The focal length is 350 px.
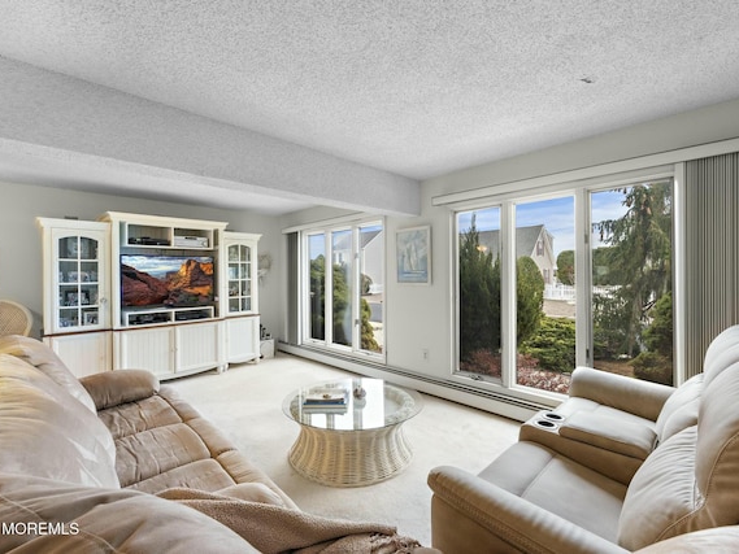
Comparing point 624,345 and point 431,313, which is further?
point 431,313

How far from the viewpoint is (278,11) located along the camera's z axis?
138cm

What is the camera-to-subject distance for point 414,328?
400cm

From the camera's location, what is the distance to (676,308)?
243 centimetres

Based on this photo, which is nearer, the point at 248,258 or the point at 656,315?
the point at 656,315

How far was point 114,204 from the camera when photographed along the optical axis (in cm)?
448

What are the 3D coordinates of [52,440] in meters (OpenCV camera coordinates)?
(-0.91, 0.47, 1.00)

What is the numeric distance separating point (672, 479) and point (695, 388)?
868 mm

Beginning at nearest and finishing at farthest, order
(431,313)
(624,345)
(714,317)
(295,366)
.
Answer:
(714,317)
(624,345)
(431,313)
(295,366)

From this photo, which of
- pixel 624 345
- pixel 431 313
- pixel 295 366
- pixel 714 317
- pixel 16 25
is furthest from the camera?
pixel 295 366

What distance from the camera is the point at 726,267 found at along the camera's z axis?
7.08ft

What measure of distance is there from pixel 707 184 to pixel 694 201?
113 mm

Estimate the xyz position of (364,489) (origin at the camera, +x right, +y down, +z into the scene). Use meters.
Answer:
(-0.03, 1.30, 2.14)

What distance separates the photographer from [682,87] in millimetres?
2013

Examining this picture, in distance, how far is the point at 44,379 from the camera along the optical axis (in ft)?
5.17

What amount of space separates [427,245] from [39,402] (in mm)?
3276

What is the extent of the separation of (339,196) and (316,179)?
274 millimetres

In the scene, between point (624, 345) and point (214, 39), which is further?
point (624, 345)

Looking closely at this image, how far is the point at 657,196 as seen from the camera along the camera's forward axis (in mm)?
2547

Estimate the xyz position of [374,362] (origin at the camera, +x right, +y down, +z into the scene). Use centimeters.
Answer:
(6, 109, 446)

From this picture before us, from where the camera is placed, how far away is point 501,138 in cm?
272

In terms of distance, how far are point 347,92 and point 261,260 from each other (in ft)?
14.1

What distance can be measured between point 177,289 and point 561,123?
465 cm
